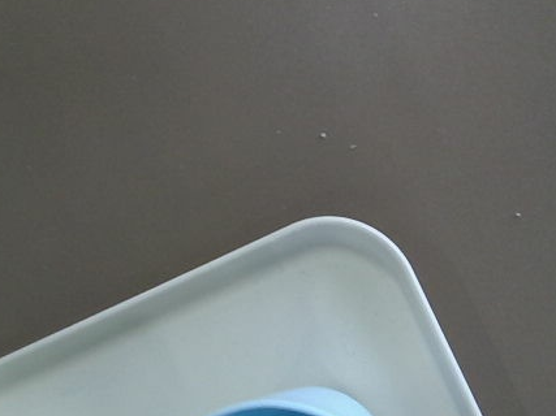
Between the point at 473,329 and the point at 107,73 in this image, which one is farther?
the point at 107,73

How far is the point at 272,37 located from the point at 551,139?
12.0 centimetres

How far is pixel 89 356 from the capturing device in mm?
248

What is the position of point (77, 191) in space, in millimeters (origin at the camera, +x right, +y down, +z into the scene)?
(-85, -7, 258)

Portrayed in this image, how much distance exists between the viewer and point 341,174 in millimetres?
244

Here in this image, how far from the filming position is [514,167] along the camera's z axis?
235 mm

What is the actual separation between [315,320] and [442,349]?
49mm

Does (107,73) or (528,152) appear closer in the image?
(528,152)

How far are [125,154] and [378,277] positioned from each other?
0.117 metres

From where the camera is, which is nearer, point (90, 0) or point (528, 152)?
point (528, 152)

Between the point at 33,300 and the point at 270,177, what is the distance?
4.43 inches

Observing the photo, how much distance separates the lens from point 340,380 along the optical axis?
0.766 feet

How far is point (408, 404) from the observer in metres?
0.229

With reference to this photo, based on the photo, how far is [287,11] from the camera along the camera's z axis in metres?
0.254

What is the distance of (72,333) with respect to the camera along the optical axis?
24.6 centimetres

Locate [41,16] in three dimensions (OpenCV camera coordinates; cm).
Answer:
(-10.4, -8.4, 26.9)

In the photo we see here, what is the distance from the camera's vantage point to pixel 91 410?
0.806ft

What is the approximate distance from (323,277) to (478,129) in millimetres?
86

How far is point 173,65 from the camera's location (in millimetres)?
258

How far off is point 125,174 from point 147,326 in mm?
64

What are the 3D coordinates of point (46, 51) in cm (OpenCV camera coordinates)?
(-10.1, -6.8, 26.7)
